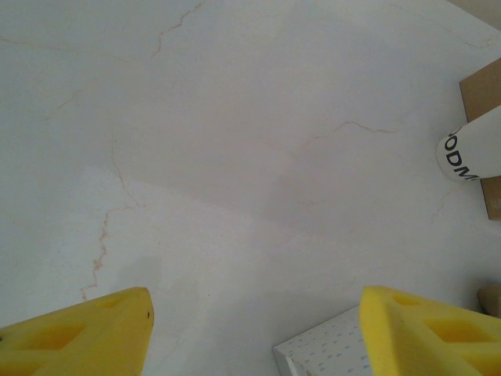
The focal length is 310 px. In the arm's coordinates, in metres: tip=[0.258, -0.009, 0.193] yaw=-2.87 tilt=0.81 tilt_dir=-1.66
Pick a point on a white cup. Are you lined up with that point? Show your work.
White cup: pixel (468, 154)
Going straight down, the gripper lands at: (182, 290)
Offset right in the image: about 0.309 m
Offset up in the image: about 0.142 m
Image right, in the arm's axes = (cos(yaw), sin(yaw)) = (cos(-2.87), sin(-2.87)) = (-0.963, -0.268)
Image up, in the arm's axes = (-sin(yaw), cos(yaw)) = (0.268, -0.963)
Move = offset right * image right + offset up * image up = 0.309 * (-0.963, -0.268) + 0.142 * (0.268, -0.963) = (-0.260, -0.220) m
New position = tip + move = (0.258, -0.009) + (-0.260, -0.220) = (-0.002, -0.229) m
Distance to move = sqrt((-0.260)^2 + (-0.220)^2) = 0.341 m
Lined up (within 0.02 m)? 0.341 >= 0.02, so no
